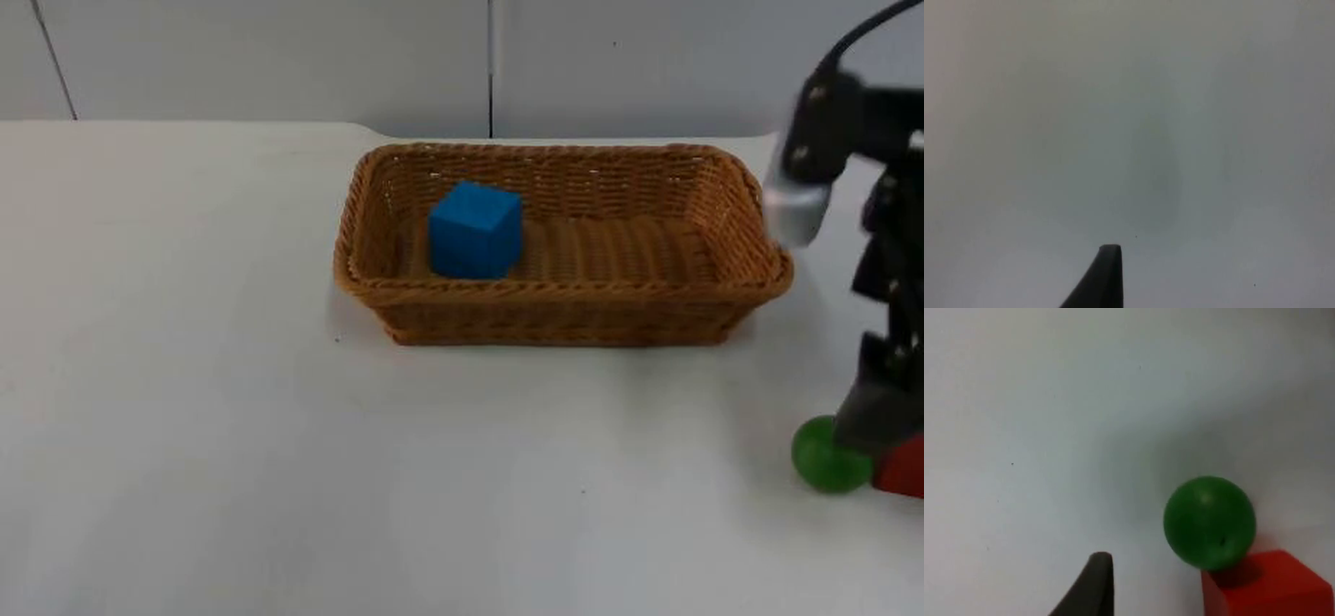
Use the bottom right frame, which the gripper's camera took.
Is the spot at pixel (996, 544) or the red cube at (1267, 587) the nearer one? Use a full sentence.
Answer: Of the spot at pixel (996, 544) and the red cube at (1267, 587), the camera is closer to the red cube at (1267, 587).
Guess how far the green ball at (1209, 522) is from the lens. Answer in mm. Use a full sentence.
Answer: From the viewpoint of this photo, the green ball at (1209, 522) is 178 millimeters away.
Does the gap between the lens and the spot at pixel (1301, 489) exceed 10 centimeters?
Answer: Yes.
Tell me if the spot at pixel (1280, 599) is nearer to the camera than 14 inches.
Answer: Yes.
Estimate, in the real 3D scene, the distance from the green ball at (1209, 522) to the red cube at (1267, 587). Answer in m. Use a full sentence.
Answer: As the crow flies, the green ball at (1209, 522) to the red cube at (1267, 587) is 0.041 meters.
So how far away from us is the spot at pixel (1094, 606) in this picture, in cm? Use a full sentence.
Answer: From where the picture was taken, the spot at pixel (1094, 606) is about 8.5 centimeters away.
